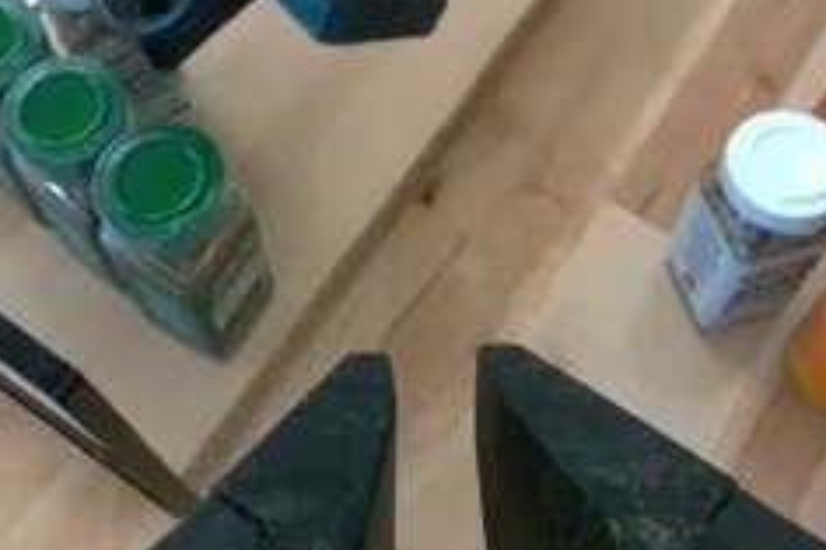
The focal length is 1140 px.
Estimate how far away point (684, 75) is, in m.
0.55
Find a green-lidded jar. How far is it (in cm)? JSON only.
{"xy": [180, 232], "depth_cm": 36.3}
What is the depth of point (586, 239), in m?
0.51
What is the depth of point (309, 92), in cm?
51.0
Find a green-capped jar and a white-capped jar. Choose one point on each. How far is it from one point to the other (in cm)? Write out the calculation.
Green-capped jar: at (64, 103), depth: about 38.6 cm
White-capped jar: at (764, 215), depth: about 40.1 cm
Offset across the image: about 24.8 cm
Depth offset = 40.1 - 38.6 = 1.5 cm
Distance = sqrt(offset across the image^2 + depth offset^2) = sqrt(24.8^2 + 1.5^2) = 24.8 cm
